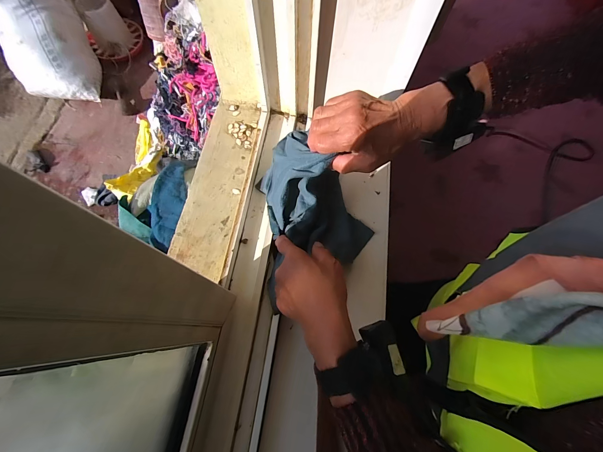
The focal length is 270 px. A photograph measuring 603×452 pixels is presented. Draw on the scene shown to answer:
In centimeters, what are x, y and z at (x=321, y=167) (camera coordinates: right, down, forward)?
(2.4, -7.1, 33.3)

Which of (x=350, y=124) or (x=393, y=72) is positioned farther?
(x=393, y=72)

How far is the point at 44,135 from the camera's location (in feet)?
5.498

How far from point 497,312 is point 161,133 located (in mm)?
1259

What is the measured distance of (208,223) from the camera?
0.434 m

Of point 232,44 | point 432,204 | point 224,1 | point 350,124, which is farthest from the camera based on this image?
point 432,204

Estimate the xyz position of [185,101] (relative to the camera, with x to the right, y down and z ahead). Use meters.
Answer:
(-0.441, -0.474, 1.035)

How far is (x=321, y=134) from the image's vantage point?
12.28 inches

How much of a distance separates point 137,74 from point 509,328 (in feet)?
7.797

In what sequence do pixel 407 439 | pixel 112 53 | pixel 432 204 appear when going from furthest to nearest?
pixel 112 53 > pixel 432 204 > pixel 407 439

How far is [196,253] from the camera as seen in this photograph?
1.377 ft

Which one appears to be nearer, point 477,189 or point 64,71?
point 477,189

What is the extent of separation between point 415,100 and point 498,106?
86 mm

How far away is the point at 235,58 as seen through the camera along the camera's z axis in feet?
1.425

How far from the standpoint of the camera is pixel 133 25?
1898mm

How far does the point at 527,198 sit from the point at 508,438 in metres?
0.733

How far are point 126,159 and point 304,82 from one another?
1598 millimetres

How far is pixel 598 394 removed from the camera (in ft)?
0.588

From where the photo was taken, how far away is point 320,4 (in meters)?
0.308

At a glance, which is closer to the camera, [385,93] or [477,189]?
[385,93]

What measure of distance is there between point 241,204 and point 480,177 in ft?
2.347

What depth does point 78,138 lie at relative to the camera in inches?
64.40

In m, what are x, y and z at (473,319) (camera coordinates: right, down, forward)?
(0.151, 0.082, 0.239)
